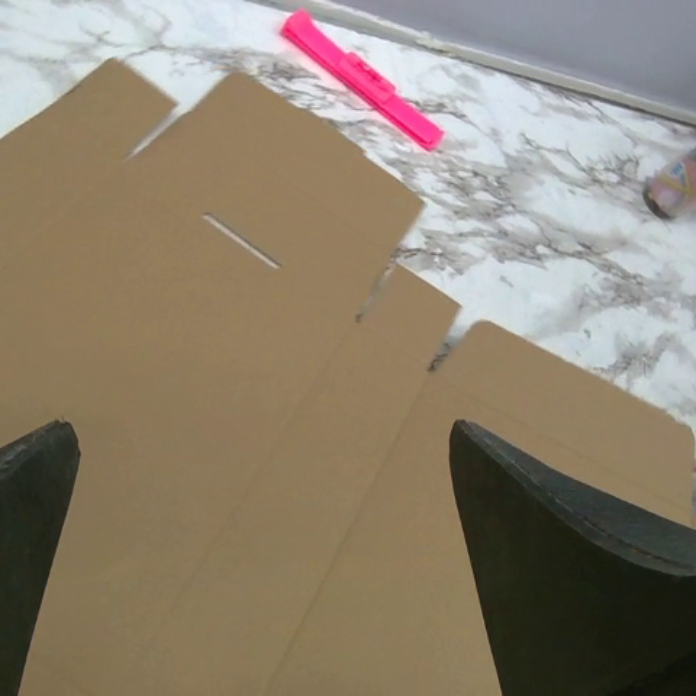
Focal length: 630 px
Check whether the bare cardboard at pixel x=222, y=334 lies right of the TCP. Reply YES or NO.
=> NO
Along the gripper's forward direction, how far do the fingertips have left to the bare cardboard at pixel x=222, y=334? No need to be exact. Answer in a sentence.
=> Along the gripper's pointing direction, the bare cardboard at pixel x=222, y=334 lies ahead of the fingertips by 7 in.
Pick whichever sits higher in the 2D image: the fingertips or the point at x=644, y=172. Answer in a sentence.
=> In the 2D image, the point at x=644, y=172 appears higher than the fingertips.
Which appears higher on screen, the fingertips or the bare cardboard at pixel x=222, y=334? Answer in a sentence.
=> In the image, the bare cardboard at pixel x=222, y=334 appears higher than the fingertips.
